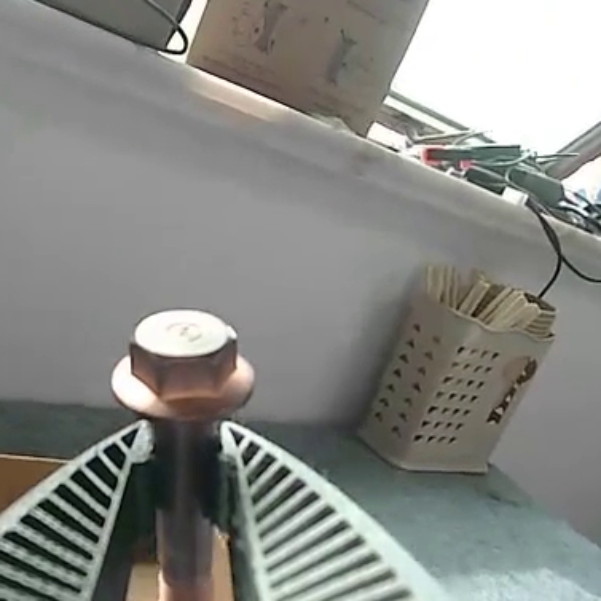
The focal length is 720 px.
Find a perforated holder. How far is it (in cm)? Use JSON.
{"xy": [455, 383], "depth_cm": 66.3}
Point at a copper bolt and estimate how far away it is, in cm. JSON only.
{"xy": [182, 378], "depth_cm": 11.2}
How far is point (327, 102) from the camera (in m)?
0.600
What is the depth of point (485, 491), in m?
0.708
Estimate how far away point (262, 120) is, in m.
0.509
